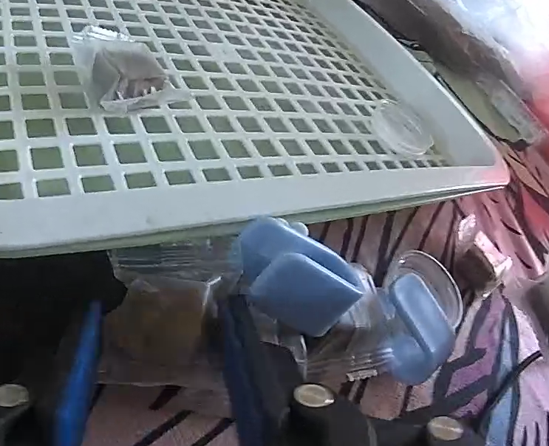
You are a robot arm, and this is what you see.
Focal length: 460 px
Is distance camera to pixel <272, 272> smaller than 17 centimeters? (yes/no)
Yes
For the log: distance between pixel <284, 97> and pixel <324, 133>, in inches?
About 1.2 inches.
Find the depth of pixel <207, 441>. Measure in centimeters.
About 12.2 centimeters from the camera.
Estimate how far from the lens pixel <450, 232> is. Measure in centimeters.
The depth is 25.3 centimeters.
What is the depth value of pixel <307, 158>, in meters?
Around 0.210 meters.
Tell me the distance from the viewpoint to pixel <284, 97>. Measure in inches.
I'd say 9.4 inches.
